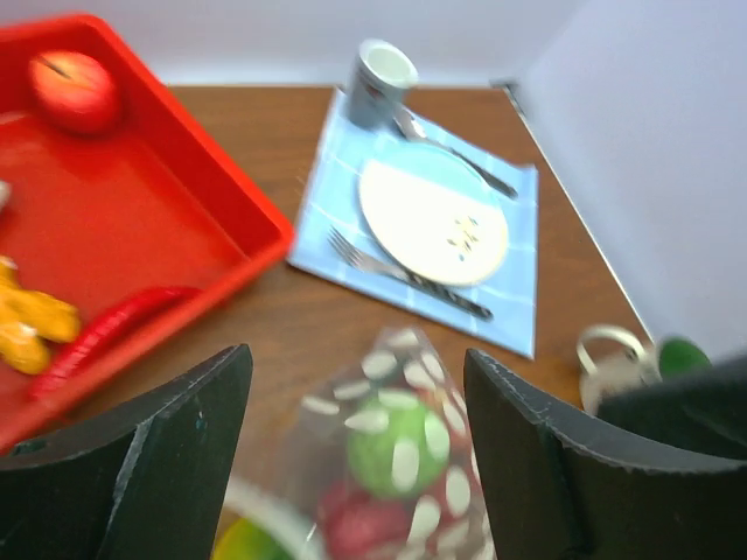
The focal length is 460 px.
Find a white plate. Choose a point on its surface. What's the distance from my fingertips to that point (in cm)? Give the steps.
Where the fingertips would meet: pixel (355, 359), depth: about 14.8 cm
White plate: pixel (445, 236), depth: about 56.4 cm
Ahead = object depth - fingertip depth = 56.4 - 14.8 = 41.6 cm
Right of the fingertips: about 8.7 cm
Down from the fingertips: about -8.3 cm
Total distance = sqrt(ahead^2 + right^2 + down^2) = sqrt(41.6^2 + 8.7^2 + (-8.3)^2) = 43.3 cm
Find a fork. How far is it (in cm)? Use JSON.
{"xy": [358, 259], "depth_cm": 50.2}
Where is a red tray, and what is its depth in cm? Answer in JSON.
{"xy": [128, 210], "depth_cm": 42.3}
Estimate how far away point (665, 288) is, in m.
0.69
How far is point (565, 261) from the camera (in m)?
0.65
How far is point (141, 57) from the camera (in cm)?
48.8
